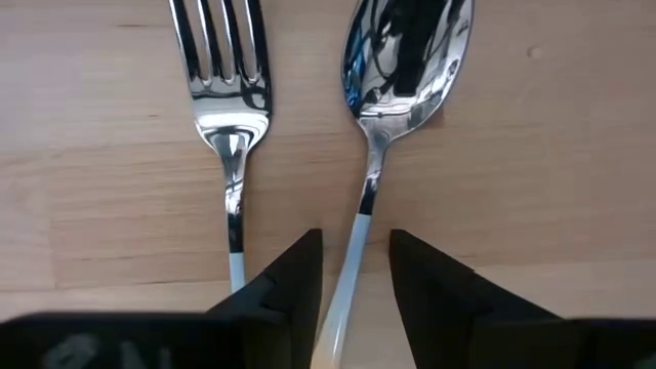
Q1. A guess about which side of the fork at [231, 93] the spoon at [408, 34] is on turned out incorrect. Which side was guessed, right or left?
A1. Left.

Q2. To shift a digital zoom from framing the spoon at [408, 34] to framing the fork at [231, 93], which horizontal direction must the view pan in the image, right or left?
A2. Left.

